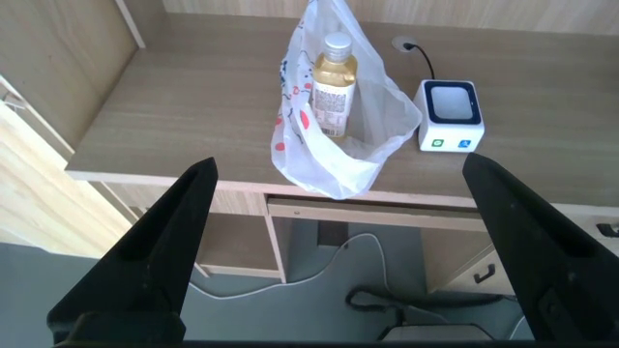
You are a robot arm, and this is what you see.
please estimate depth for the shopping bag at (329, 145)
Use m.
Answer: 0.401 m
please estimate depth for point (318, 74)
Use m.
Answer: 0.431 m
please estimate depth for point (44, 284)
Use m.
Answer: 1.081 m
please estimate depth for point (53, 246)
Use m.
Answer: 0.994 m
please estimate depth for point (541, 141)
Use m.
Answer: 0.533 m
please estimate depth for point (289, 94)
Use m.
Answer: 0.472 m
